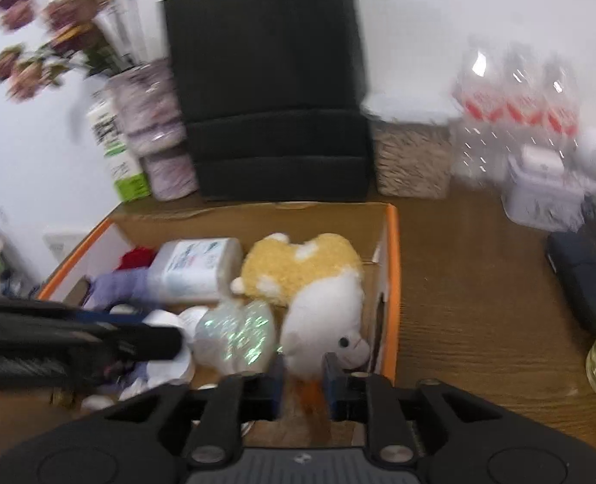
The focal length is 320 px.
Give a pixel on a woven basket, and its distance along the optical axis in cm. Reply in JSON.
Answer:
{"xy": [411, 163], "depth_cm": 37.5}

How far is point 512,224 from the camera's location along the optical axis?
33.4cm

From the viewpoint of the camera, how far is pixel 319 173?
412 mm

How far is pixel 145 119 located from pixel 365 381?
1.572 ft

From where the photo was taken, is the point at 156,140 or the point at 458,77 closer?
the point at 458,77

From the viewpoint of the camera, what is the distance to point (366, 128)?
364 millimetres

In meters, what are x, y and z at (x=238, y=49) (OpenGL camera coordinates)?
(-0.073, 0.241, -0.340)

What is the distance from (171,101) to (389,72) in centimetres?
31.9

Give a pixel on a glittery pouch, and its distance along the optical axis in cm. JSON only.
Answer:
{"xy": [235, 335], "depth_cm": 21.1}

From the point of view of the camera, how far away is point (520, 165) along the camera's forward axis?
0.323 metres

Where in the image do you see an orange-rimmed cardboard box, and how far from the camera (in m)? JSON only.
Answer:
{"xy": [394, 275], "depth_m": 0.196}

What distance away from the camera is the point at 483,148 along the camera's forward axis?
371 mm

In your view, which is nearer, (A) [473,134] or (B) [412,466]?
(B) [412,466]

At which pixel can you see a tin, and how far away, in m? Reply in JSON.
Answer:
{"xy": [545, 198], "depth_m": 0.301}

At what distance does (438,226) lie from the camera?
0.349 meters

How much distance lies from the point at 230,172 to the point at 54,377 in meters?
0.404

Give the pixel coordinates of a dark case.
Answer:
(583, 275)

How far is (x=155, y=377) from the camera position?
21.8 centimetres

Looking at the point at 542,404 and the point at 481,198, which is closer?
the point at 542,404

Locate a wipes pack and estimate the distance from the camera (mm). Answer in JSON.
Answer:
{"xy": [196, 271], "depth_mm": 280}

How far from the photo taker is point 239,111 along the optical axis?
394 millimetres

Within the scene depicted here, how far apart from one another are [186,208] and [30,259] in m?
1.378

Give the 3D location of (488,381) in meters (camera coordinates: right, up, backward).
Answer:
(0.143, -0.100, -0.192)
